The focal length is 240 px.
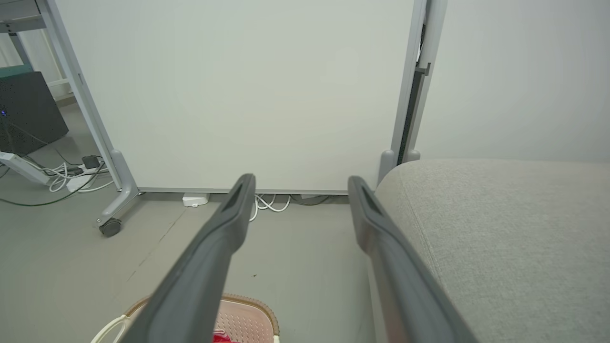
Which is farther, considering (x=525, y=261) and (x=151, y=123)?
(x=151, y=123)

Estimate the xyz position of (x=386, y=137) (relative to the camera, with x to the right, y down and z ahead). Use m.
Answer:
(0.256, -0.099, 0.719)

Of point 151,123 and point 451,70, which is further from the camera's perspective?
point 151,123

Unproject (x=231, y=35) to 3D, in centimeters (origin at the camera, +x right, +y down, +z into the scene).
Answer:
(-18.6, -34.8, 60.1)

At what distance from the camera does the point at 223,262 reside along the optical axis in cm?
7.4

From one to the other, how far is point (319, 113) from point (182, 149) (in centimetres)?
48.0

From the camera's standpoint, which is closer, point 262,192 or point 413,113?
point 413,113

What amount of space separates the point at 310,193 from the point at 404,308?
31.27 inches

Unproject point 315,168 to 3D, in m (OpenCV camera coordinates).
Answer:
(0.042, -0.001, 0.794)

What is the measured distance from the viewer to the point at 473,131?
0.685 meters

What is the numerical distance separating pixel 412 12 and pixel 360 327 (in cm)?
74.7

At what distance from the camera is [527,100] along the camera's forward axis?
2.036ft

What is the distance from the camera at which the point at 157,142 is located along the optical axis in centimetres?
78.0

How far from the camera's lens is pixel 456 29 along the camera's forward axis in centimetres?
55.3

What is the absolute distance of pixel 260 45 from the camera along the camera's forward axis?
60.8cm

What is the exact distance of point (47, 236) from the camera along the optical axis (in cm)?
77.2

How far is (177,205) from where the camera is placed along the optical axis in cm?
91.0

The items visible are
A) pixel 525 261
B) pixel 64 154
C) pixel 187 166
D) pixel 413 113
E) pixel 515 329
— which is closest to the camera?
pixel 515 329

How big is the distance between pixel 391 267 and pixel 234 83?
69.5 cm

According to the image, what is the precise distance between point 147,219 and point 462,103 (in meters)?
1.102

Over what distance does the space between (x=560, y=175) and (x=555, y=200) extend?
0.106 metres

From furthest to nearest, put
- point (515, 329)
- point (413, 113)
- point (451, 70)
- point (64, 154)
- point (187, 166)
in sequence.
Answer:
1. point (64, 154)
2. point (187, 166)
3. point (413, 113)
4. point (451, 70)
5. point (515, 329)

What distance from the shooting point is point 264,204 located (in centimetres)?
89.5
